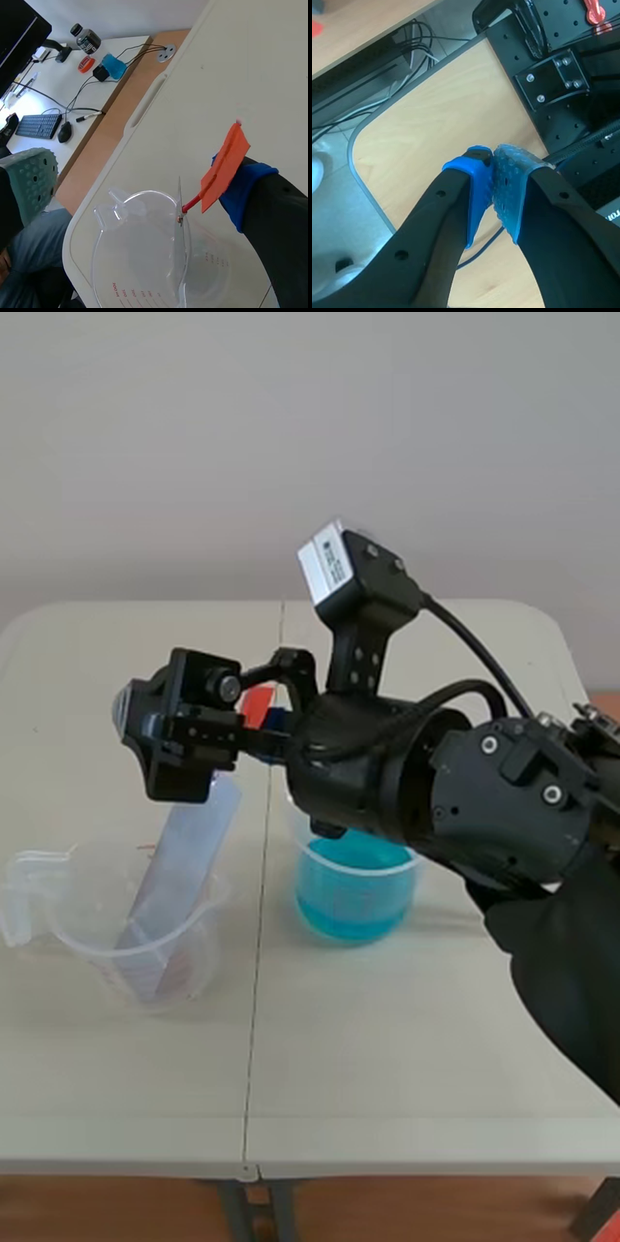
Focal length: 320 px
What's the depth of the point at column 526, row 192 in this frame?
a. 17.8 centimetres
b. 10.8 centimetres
b. 10.8 centimetres
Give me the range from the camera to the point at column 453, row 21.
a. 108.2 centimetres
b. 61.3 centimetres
a. 108.2 centimetres
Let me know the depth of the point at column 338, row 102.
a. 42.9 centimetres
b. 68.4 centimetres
b. 68.4 centimetres
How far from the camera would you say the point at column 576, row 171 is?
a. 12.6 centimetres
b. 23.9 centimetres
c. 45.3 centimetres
c. 45.3 centimetres
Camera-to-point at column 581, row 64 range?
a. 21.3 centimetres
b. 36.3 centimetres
b. 36.3 centimetres
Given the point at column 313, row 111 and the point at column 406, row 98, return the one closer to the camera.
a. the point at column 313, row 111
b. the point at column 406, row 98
b. the point at column 406, row 98
